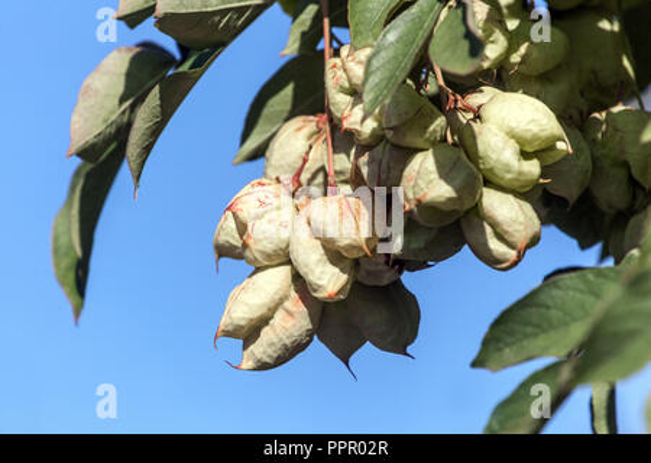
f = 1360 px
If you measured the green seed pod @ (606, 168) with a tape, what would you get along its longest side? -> around 3.4 centimeters
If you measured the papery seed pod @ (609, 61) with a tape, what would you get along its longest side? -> around 3.4 centimeters
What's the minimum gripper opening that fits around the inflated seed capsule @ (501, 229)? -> around 2.6 centimeters
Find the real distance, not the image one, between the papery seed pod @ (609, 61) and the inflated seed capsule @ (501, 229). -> around 8.1 centimeters
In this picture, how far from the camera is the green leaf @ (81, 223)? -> around 54.1 centimeters
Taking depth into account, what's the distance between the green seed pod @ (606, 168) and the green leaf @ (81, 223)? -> around 21.1 centimeters
